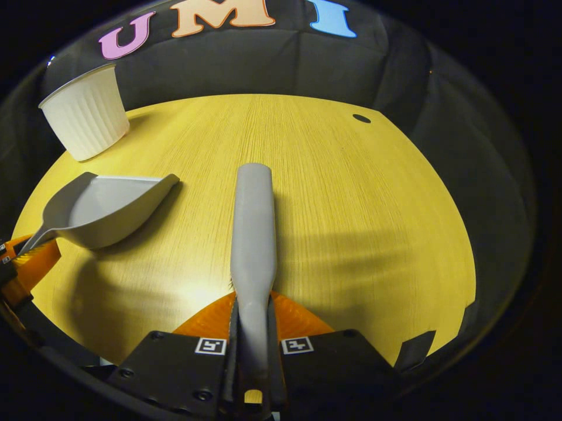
* **the broom at pixel (253, 228) depth value (inches):** 4.8
* **less depth (pixel (297, 327) vs pixel (250, 286)):** pixel (297, 327)
* **pixel (240, 327) depth (inches):** 3.3
* **pixel (283, 307) distance from lens (inches):** 4.0
